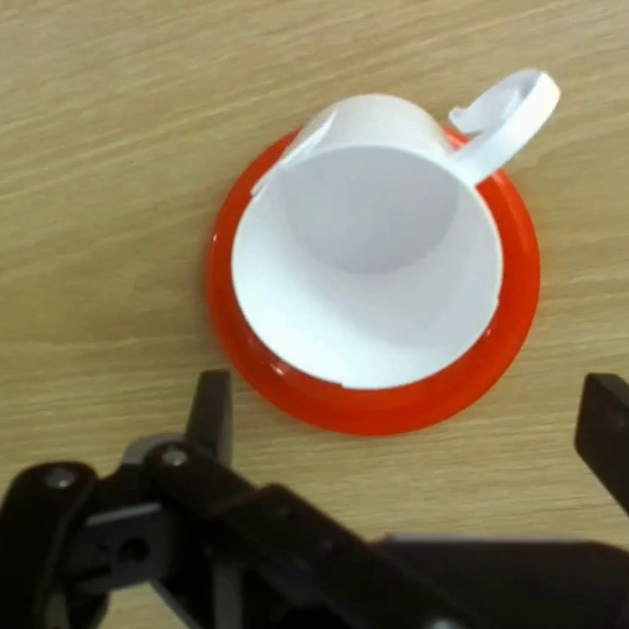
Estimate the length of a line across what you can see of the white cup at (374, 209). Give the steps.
Actual size ≈ 7.0 cm
Opposite edges: (263, 176), (500, 247)
Size in pixels = √((500 - 263)² + (247 - 176)²) = 247 px
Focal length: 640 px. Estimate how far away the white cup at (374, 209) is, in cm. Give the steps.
Distance = focal length · actual size / size in pixels = 640 · 7.0 / 247 = 18.1 cm
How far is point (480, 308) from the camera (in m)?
0.190
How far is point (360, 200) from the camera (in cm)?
18.1
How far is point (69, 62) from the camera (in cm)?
26.9
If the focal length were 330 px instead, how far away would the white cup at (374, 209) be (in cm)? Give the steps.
Distance = focal length · actual size / size in pixels = 330 · 7.0 / 247 = 9.4 cm
